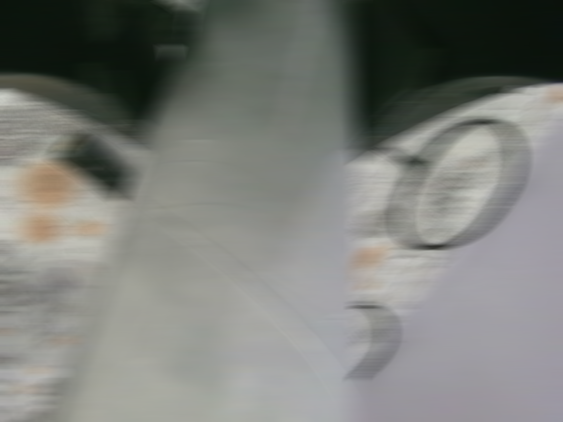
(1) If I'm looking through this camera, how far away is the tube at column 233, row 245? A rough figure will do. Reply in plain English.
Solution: Roughly 74 millimeters.
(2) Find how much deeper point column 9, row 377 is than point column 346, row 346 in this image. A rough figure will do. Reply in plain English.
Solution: 282 millimeters more distance.
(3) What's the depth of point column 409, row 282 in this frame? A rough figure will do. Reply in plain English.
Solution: About 632 millimeters from the camera.
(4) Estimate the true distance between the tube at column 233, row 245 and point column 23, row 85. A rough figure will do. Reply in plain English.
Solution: Somewhere around 49 millimeters.
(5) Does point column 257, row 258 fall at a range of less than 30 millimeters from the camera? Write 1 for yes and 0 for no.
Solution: 0
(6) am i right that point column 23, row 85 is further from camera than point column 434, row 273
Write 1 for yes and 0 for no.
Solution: 0
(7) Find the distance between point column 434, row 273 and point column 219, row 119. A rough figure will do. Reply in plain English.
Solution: I'd say 641 millimeters.
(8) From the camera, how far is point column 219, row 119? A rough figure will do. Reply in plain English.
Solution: Maybe 87 millimeters.
